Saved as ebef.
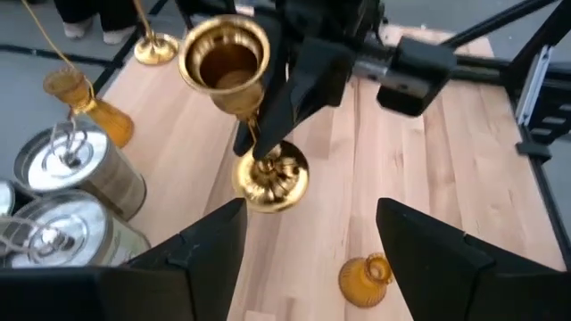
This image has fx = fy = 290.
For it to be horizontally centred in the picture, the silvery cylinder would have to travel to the right.
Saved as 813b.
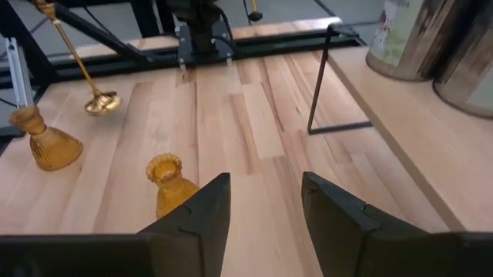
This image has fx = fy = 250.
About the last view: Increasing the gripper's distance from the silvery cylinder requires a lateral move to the left.
